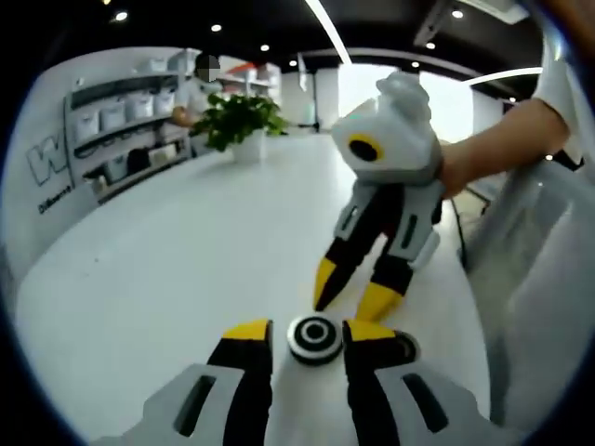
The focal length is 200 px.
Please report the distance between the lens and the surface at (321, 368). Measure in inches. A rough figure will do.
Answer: The camera is 5 in from the surface at (321, 368).
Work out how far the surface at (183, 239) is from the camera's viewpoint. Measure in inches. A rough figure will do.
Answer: The depth is 11 in.
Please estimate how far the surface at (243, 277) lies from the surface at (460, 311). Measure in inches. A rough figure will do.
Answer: Just about 9 in.
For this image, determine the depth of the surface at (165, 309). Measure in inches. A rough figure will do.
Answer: 6 in, roughly.
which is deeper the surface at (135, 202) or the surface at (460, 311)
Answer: Probably the surface at (135, 202).
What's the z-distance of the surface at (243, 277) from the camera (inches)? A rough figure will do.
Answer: 8 in from the camera.
